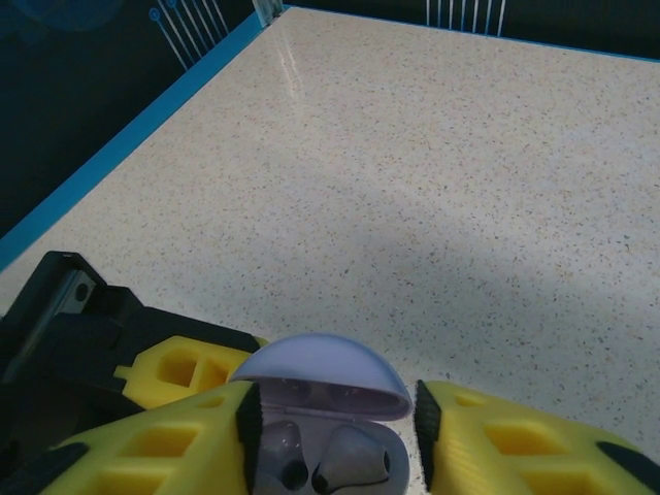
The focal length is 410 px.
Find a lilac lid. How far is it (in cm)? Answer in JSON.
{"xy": [310, 373], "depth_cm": 9.6}
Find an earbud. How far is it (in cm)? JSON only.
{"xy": [354, 461], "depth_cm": 9.8}
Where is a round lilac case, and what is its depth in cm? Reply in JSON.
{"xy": [326, 386], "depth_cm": 10.0}
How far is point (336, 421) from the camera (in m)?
0.105
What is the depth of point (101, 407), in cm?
12.6
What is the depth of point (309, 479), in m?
0.098
